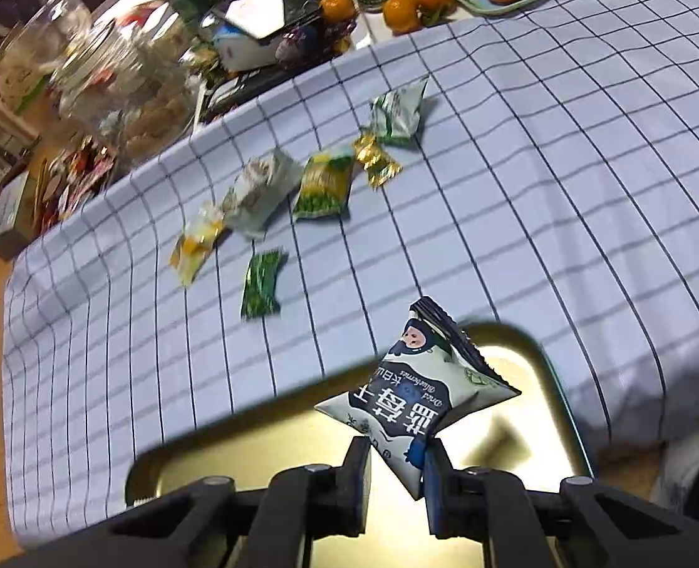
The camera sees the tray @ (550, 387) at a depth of 9.4 inches.
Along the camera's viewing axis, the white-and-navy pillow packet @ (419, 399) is 5.2 inches out.
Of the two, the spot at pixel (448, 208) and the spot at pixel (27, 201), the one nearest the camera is the spot at pixel (448, 208).
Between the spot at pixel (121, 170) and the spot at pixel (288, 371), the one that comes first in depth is the spot at pixel (288, 371).
